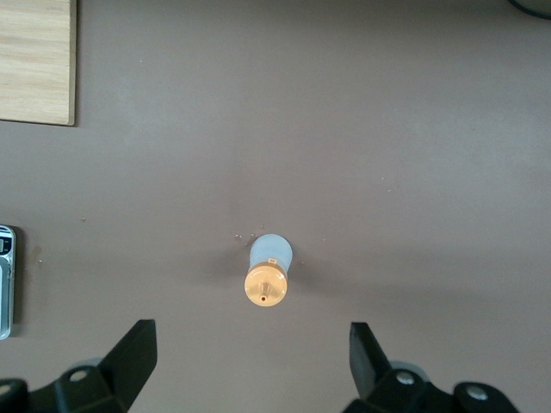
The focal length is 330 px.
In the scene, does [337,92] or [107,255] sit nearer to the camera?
[337,92]

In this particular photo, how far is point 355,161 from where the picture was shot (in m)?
0.55

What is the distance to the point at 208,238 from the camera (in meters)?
0.57

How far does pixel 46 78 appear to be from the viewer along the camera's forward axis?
0.53 m

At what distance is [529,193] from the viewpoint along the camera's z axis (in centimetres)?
54.9

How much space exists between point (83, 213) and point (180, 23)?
0.36 m

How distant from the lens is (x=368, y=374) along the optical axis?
0.388 feet

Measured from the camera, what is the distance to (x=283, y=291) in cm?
41.6

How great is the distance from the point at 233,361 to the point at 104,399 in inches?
21.70

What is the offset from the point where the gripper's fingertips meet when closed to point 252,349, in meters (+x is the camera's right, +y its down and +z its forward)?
(-0.034, 0.194, 0.430)

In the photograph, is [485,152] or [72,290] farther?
[72,290]

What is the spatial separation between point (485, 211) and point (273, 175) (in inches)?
14.22

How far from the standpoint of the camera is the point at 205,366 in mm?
600

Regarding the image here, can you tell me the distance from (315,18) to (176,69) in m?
0.24

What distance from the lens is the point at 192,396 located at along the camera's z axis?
1.996 feet

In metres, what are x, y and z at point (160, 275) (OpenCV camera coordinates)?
(-0.205, 0.119, 0.581)

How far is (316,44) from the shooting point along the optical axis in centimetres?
52.8

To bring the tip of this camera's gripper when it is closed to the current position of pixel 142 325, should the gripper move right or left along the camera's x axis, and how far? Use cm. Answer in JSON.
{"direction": "left", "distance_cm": 4.7}

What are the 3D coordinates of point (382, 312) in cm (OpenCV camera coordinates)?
(18.3, 18.3, 58.0)

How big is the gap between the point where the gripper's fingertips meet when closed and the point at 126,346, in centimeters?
6.1

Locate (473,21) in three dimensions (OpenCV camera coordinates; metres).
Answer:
(0.307, -0.293, 0.519)

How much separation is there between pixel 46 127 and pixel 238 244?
14.86 inches

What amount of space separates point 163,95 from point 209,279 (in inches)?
12.56

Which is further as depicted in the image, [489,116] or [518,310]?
[518,310]

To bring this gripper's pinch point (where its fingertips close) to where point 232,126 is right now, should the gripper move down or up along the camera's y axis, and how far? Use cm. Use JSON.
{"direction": "up", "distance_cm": 19.3}
